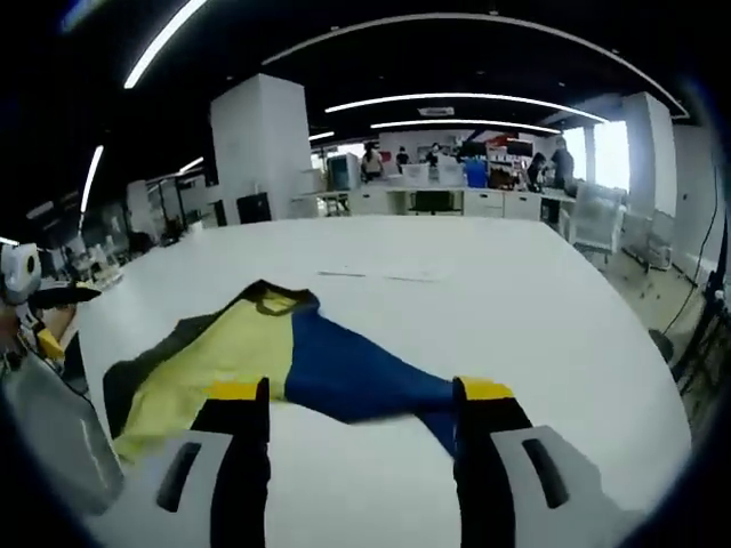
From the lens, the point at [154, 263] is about 0.95 m away.
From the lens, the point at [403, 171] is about 2.22 m away.
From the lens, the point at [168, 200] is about 5.34 m away.
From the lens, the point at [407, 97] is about 3.91 m away.
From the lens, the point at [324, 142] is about 5.99 m away.
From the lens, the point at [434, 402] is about 0.22 m away.
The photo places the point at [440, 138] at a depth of 5.82 m.
